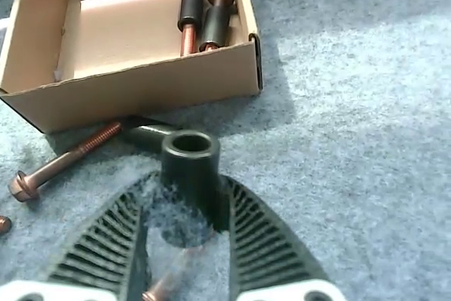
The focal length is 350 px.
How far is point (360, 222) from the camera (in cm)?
18.0
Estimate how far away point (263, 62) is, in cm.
24.2
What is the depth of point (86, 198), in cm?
21.3
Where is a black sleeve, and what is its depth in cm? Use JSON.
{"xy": [191, 166], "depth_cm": 10.2}
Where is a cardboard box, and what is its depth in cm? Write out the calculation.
Location: (144, 87)
Edges: (5, 35), (252, 10)
Span in the image = √((252 - 5)² + (35 - 10)²) = 248 px
True span ≈ 15.2 cm
Depth = focal length · true span / span in the image = 350 · 15.2 / 248 = 21.5 cm
